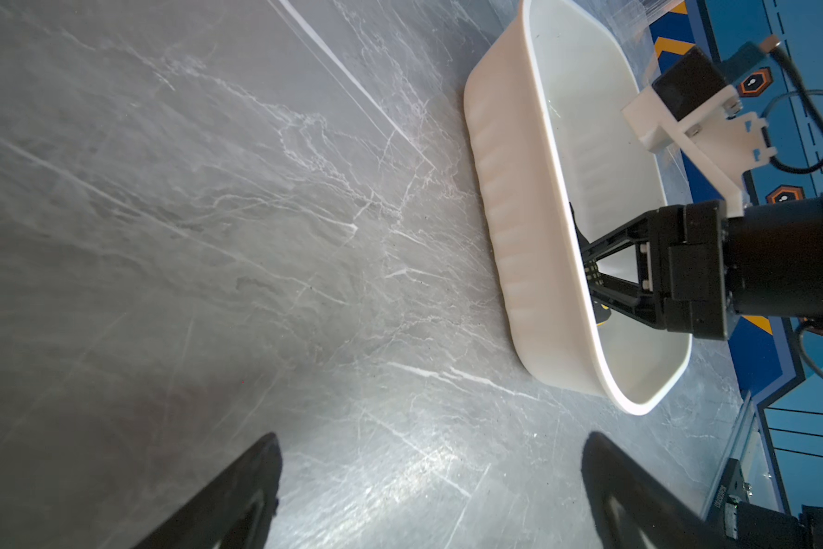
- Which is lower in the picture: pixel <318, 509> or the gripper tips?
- Pixel <318, 509>.
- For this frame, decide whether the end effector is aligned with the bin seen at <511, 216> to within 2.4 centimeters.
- No.
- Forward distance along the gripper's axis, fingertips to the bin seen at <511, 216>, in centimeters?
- 12.3 centimeters.
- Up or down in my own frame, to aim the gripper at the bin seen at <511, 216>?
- Up.
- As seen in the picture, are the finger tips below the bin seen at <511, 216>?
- Yes.
